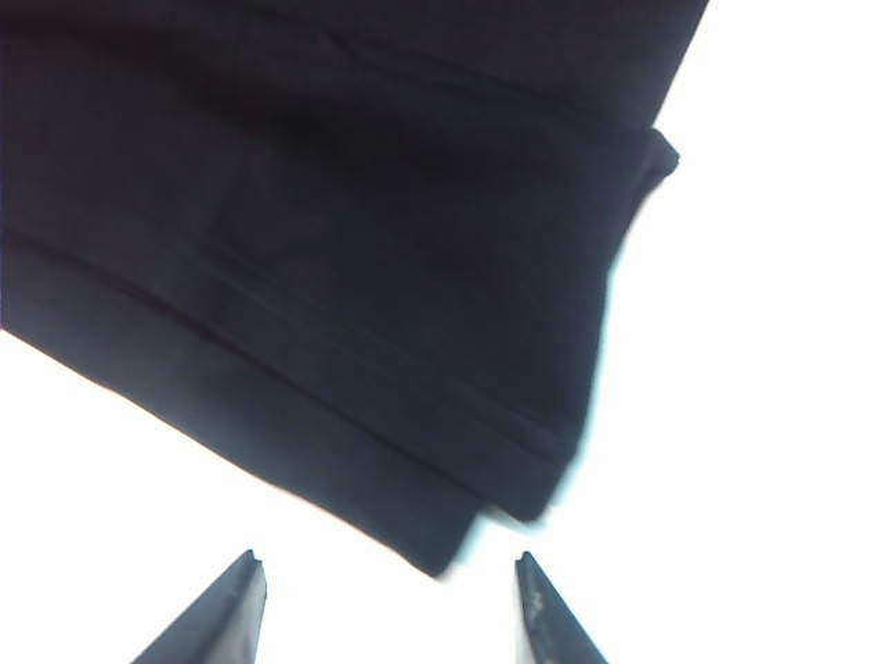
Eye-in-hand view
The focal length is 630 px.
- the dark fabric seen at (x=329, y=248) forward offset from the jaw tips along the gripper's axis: 3.5 in
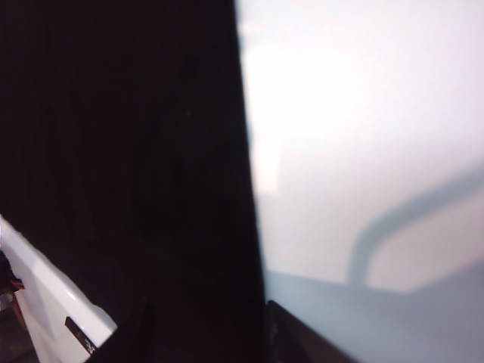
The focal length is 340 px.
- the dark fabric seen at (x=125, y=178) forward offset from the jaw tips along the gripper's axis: 2.2 in
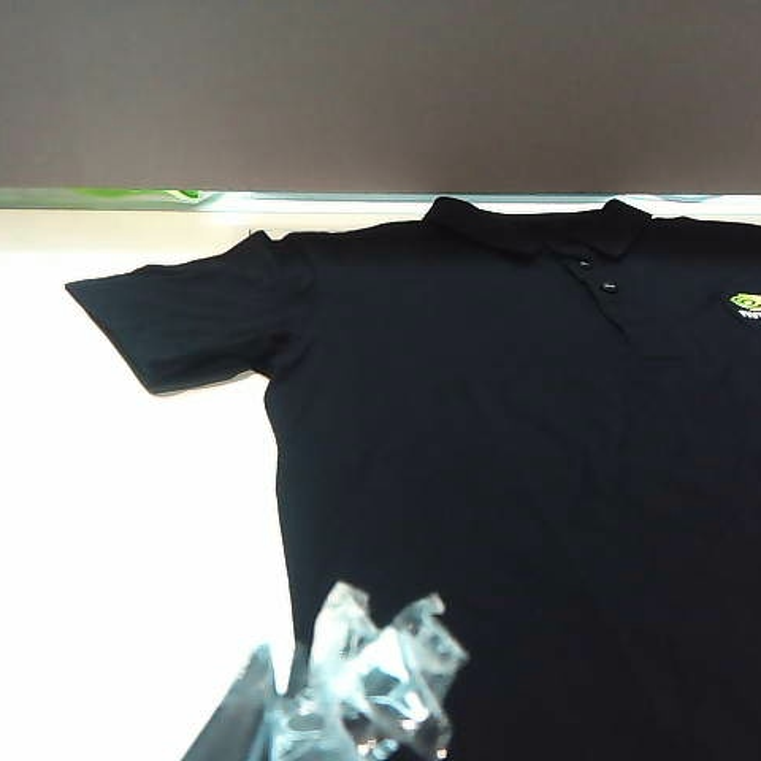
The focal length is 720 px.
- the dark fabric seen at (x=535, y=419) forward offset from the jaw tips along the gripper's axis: 10.5 in
